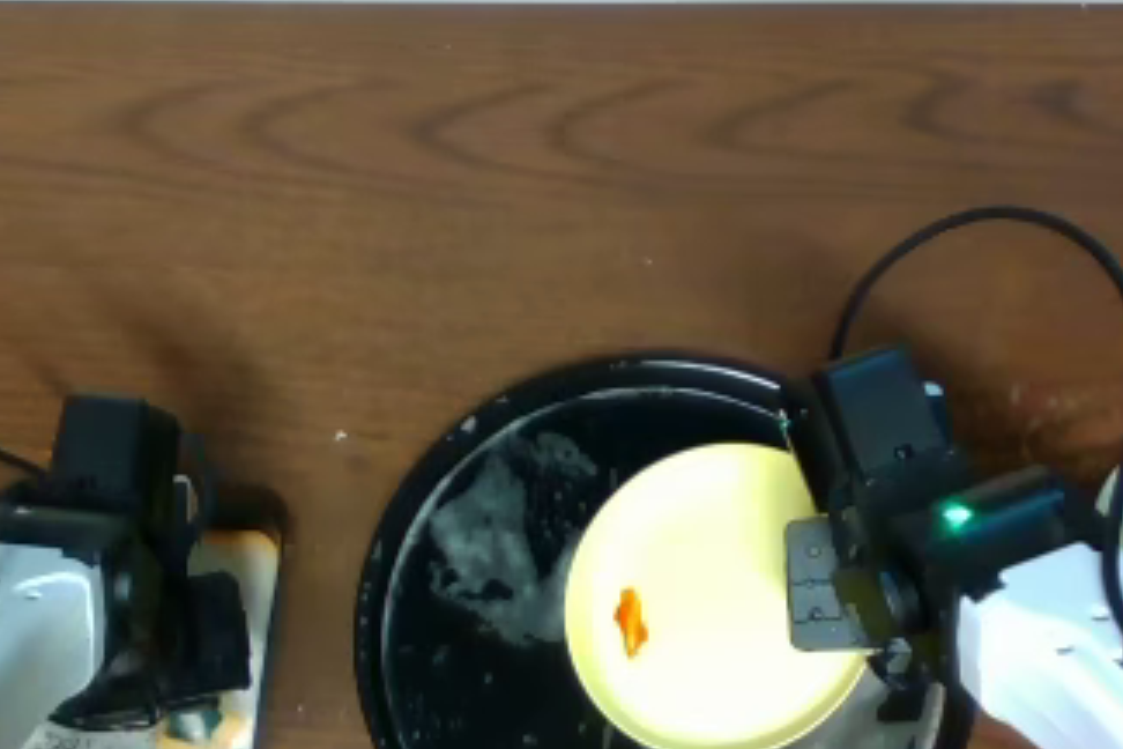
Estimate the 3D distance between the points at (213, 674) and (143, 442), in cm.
13.8
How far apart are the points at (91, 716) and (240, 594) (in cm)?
10.0
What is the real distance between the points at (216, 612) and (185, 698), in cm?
4.8
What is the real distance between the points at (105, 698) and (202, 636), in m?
0.06
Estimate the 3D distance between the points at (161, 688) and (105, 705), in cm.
3.9
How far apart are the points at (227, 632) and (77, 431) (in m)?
0.15
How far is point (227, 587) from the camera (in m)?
0.83
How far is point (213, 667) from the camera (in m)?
0.82
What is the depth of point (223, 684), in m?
0.82
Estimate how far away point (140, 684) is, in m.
0.79
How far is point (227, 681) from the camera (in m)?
0.82
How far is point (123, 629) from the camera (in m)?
0.68
